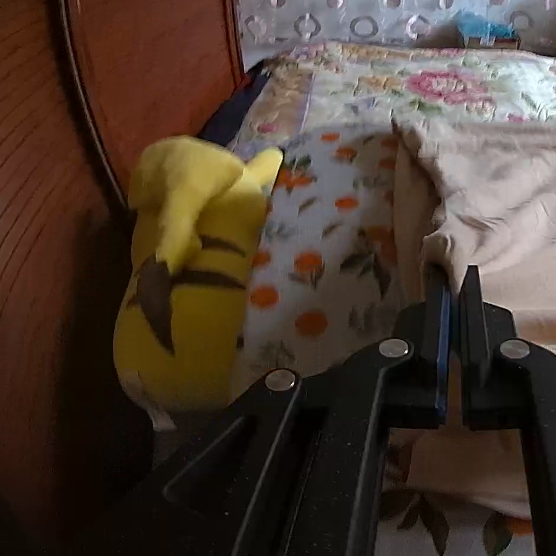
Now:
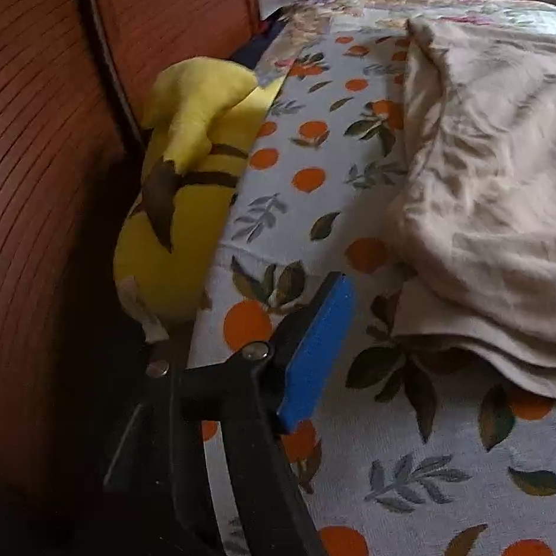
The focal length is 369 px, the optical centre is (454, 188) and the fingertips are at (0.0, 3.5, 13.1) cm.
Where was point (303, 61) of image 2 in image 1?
[290, 167]
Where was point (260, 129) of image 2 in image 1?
[255, 259]
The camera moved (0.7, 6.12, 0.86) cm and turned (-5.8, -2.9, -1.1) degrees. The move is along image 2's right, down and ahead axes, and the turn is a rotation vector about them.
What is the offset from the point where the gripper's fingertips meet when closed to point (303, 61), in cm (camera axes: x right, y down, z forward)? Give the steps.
Match in image 1: (290, 167)
Lens distortion: too large to triangulate
Depth: about 29.7 cm
Right of the camera: about -13.6 cm
Down from the camera: about -11.4 cm
From the fingertips = (right, down, depth) - fingertips = (-13.6, -11.4, 29.7) - (0.0, 3.5, 13.1) = (-13.6, -14.9, 16.6) cm
Is that point where the fingertips would close? no
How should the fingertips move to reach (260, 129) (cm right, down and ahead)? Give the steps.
Match in image 1: (255, 259)
Lens distortion: too large to triangulate
Depth: about 22.0 cm
Right of the camera: about -13.0 cm
Down from the camera: about -3.9 cm
From the fingertips = (right, down, depth) - fingertips = (-13.0, -3.9, 22.0) - (0.0, 3.5, 13.1) = (-13.0, -7.4, 8.9) cm
Is that point where the fingertips would close? no
